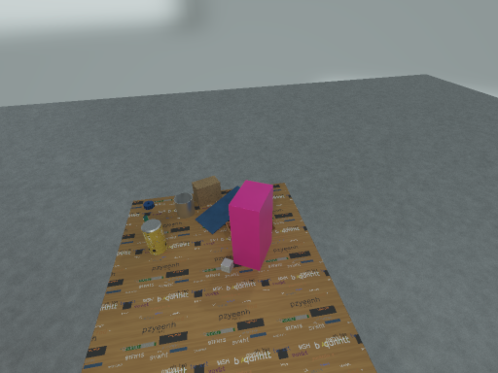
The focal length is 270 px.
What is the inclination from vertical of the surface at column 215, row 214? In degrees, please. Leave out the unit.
78
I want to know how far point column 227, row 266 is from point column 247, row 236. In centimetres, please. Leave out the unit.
13.9
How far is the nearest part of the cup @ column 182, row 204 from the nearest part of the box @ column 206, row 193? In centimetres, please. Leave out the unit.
2.4
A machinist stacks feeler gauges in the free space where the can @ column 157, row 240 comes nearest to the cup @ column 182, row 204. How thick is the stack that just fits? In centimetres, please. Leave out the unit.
14.2
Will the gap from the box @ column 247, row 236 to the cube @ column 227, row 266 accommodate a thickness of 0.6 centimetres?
yes
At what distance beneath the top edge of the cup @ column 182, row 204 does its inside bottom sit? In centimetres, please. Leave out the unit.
6.9
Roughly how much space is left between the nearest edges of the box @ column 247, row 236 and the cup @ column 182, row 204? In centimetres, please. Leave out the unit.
26.5
